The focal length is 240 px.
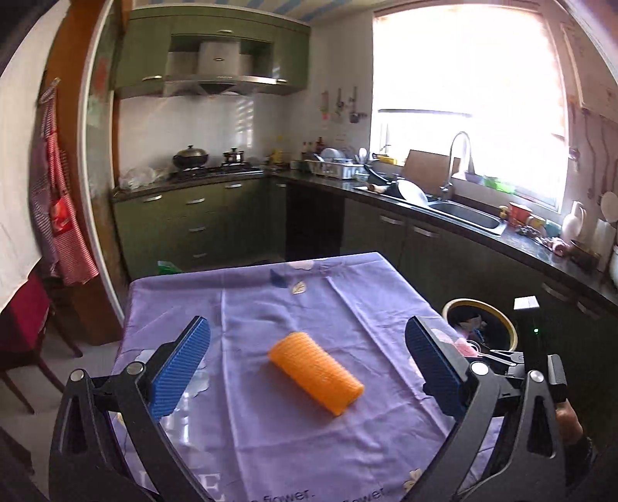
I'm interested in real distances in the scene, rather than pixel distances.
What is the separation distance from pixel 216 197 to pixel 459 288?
1.672m

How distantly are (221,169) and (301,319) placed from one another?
182.7 centimetres

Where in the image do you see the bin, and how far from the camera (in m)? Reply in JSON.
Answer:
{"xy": [450, 304], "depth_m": 0.523}

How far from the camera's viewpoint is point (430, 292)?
93.8 cm

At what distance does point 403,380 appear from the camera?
29.2cm

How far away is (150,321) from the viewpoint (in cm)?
37.0

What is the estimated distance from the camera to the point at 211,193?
1.654 meters

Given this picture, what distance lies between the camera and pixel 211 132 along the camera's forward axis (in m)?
1.895

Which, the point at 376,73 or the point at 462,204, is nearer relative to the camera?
the point at 462,204

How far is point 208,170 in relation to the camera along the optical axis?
1.829 meters

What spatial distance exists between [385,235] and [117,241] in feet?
5.884

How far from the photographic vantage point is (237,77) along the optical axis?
1.454 meters

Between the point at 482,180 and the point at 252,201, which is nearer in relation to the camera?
the point at 482,180

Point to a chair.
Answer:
[23, 328]

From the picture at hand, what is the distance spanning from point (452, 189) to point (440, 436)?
1339 millimetres

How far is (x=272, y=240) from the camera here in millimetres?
2090

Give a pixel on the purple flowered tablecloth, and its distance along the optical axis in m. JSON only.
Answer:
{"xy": [347, 301], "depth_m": 0.471}

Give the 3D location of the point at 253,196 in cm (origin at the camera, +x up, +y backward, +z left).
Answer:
(46.1, -186.8, 43.8)

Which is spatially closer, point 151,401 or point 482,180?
point 151,401

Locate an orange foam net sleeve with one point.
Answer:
(316,372)

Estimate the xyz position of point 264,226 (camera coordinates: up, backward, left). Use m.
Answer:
(0.225, -2.027, 0.364)
